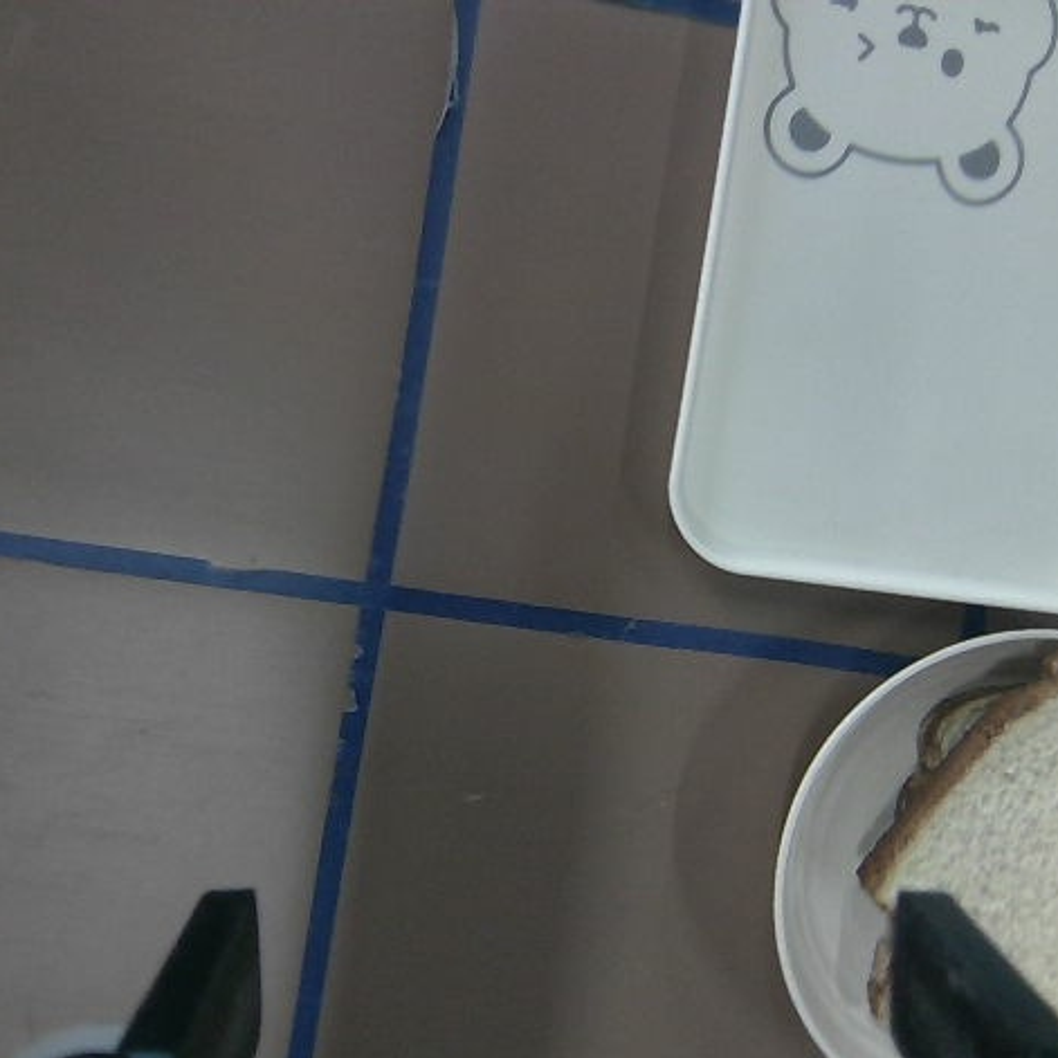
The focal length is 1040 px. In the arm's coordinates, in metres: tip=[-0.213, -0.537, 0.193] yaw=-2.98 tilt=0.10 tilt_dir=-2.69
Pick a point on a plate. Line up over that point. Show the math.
Plate: at (942, 403)
Spot straight below the gripper: (470, 669)
Offset right in the picture ~ 0.166 m
Offset up in the picture ~ 0.088 m
Picture right, in the arm's axes = (cos(yaw), sin(yaw)) = (cos(-2.98), sin(-2.98)) = (-0.987, -0.161)
Picture up, in the arm's axes = (-sin(yaw), cos(yaw)) = (0.161, -0.987)
Move = offset right * picture right + offset up * picture up = 0.166 * (-0.987, -0.161) + 0.088 * (0.161, -0.987) = (-0.150, -0.114) m
Target = tip + move = (-0.213, -0.537) + (-0.150, -0.114) = (-0.363, -0.651) m
Length of the move = sqrt((-0.150)**2 + (-0.114)**2) = 0.188 m
Lined up already (within 0.02 m)? 0.188 >= 0.02, so no
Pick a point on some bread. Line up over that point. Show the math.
Bread: at (1056, 814)
Spot straight below the gripper: (470, 669)
Offset right in the picture ~ 0.194 m
Offset up in the picture ~ -0.051 m
Picture right, in the arm's axes = (cos(yaw), sin(yaw)) = (cos(-2.98), sin(-2.98)) = (-0.987, -0.161)
Picture up, in the arm's axes = (-sin(yaw), cos(yaw)) = (0.161, -0.987)
Move = offset right * picture right + offset up * picture up = 0.194 * (-0.987, -0.161) + (-0.051) * (0.161, -0.987) = (-0.200, 0.019) m
Target = tip + move = (-0.213, -0.537) + (-0.200, 0.019) = (-0.413, -0.518) m
Length of the move = sqrt((-0.200)**2 + 0.019**2) = 0.201 m
Lined up already (within 0.02 m)? 0.201 >= 0.02, so no
